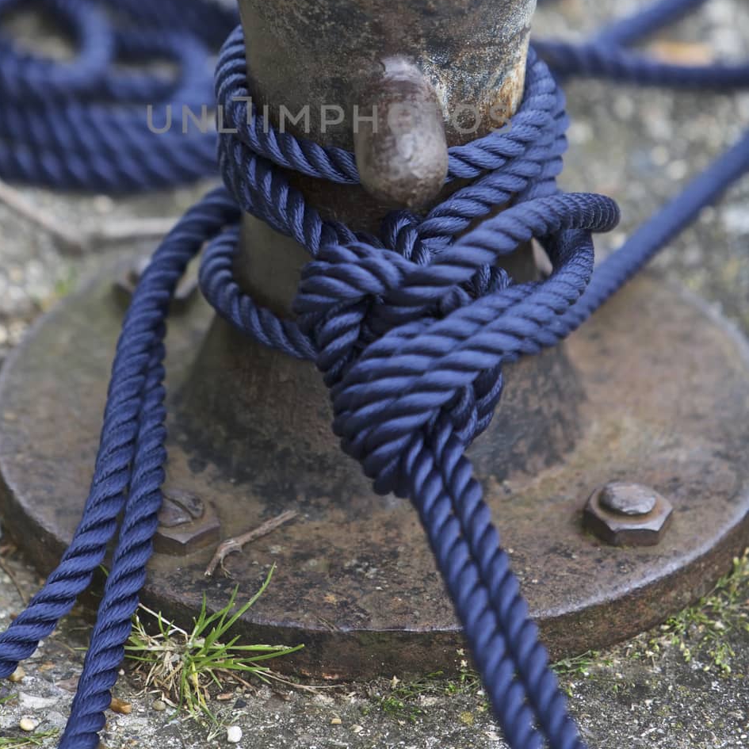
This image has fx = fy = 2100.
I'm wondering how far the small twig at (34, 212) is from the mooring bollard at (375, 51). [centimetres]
around 37 centimetres
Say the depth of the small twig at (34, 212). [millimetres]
around 1133 millimetres
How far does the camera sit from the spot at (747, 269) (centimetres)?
around 111 centimetres
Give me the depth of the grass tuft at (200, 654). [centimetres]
around 84 centimetres
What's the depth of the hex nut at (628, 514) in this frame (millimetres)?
around 878 millimetres
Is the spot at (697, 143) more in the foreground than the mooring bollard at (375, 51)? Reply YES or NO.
NO
